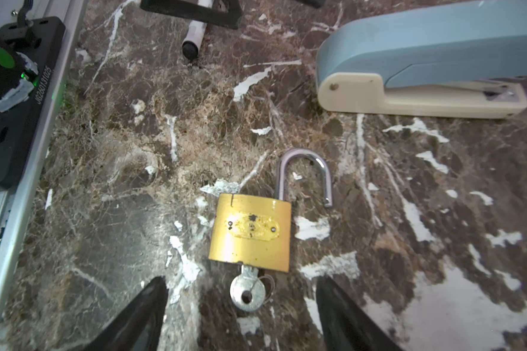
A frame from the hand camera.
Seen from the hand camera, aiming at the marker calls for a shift up.
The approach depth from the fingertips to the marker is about 0.176m.
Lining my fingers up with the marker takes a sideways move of 0.040m left.
